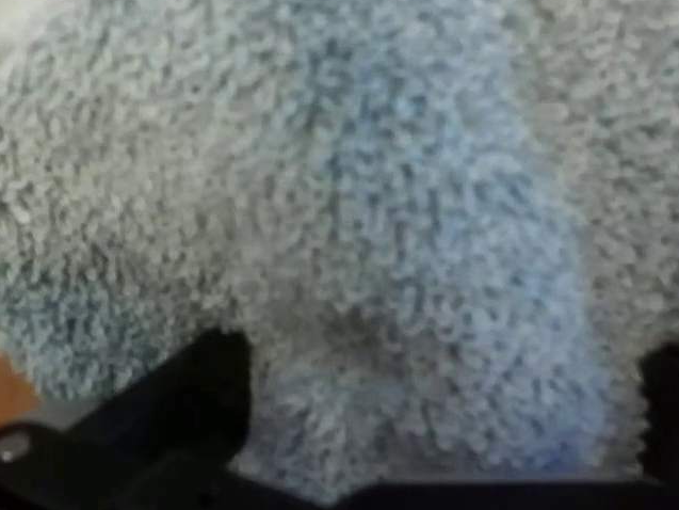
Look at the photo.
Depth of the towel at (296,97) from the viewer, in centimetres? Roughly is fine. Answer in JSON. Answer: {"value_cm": 11}
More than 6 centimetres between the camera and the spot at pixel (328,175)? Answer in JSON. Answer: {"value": true}
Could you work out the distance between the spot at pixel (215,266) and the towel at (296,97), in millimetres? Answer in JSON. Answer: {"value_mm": 30}
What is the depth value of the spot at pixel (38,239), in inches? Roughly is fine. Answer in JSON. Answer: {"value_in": 5}
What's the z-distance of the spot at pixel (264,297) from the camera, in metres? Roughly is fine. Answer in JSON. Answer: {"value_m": 0.12}
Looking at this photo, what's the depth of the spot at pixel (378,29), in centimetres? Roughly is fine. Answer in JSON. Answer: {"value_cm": 10}
